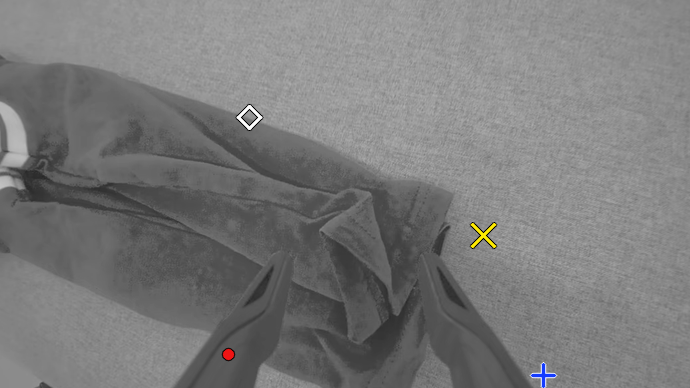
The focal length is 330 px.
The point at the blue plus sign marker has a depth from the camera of 15cm.
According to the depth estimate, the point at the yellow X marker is 17cm from the camera.
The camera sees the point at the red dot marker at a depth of 7cm.
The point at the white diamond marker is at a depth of 21cm.
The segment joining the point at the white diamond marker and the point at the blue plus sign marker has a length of 21cm.
